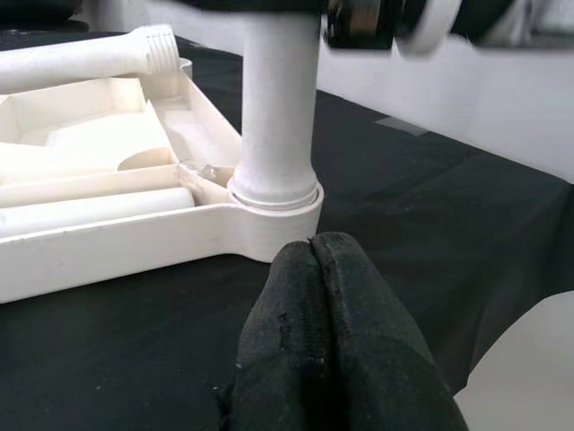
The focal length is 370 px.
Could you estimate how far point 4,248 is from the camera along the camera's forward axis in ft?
0.544

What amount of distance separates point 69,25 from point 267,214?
44.76 inches

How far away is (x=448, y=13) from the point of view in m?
0.138

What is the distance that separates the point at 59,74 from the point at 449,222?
1.217 ft

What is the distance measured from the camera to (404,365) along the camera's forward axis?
2.24 inches

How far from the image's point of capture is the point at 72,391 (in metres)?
0.154

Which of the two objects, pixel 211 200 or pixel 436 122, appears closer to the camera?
pixel 211 200

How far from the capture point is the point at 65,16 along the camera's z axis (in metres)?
0.970

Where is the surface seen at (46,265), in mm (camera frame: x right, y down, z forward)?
(-122, 24, 180)

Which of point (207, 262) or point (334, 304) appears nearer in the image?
point (334, 304)

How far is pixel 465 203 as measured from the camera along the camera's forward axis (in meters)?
0.311

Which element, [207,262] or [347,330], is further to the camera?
[207,262]

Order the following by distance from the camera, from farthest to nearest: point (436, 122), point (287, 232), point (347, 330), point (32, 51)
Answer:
point (436, 122) → point (32, 51) → point (287, 232) → point (347, 330)

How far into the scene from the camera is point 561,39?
14.9 cm

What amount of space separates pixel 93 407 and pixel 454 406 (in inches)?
5.88

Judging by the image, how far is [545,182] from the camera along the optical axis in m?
0.355

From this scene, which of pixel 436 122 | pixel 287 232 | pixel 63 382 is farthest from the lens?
pixel 436 122

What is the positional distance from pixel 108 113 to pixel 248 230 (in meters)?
0.237

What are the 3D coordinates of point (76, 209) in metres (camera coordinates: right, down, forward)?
(-0.117, -0.005, 0.198)

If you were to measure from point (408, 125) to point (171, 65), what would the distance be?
291mm

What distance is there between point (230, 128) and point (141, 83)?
0.147m

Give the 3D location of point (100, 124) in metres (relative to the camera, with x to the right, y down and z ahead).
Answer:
(-0.175, -0.088, 0.334)

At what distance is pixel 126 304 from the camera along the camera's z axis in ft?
0.642
